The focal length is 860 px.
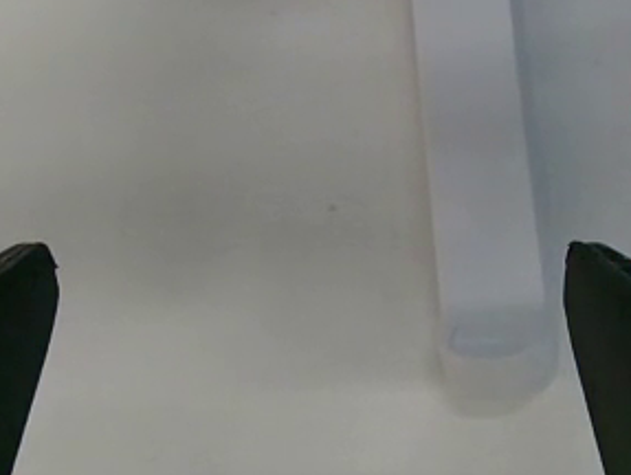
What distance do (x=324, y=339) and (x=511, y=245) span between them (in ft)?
0.22

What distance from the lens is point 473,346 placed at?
233 mm

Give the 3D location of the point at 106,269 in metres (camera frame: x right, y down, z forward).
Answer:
(-0.071, 0.010, 0.298)

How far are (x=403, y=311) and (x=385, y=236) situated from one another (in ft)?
0.07

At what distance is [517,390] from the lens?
0.779 ft

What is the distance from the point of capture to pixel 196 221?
0.940ft

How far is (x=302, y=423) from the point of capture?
0.27 m

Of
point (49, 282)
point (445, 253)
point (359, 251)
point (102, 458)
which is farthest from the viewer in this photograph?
point (102, 458)

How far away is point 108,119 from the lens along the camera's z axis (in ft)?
1.00

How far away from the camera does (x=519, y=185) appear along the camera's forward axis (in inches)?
9.07

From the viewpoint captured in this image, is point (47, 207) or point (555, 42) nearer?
point (555, 42)

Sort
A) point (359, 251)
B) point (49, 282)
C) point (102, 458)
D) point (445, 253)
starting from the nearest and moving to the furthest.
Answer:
point (49, 282) → point (445, 253) → point (359, 251) → point (102, 458)

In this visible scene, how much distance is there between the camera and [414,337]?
255 mm

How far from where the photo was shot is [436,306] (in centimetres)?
25.3

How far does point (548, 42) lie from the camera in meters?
0.25

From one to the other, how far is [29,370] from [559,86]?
168 millimetres

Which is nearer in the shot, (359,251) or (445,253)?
(445,253)

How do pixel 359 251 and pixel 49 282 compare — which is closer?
pixel 49 282

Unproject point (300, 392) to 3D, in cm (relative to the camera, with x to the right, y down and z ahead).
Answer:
(-0.5, 4.7, 26.7)

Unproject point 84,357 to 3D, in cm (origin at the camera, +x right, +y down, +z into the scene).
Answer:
(-7.8, 4.0, 29.7)

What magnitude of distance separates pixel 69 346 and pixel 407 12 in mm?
160

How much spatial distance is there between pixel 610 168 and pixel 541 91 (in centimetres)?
3.0

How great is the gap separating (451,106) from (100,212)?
0.432 ft
